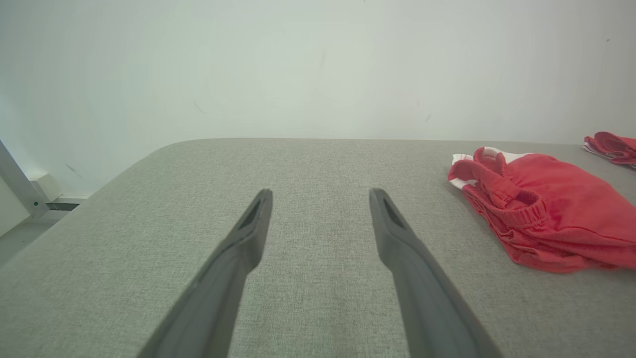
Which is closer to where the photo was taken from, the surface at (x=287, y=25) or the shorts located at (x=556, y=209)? The shorts located at (x=556, y=209).
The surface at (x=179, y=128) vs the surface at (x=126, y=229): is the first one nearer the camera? No.
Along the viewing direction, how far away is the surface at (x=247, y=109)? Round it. 61 centimeters.
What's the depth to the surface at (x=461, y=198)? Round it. 28 centimeters.
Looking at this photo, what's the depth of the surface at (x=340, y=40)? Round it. 53 centimeters.
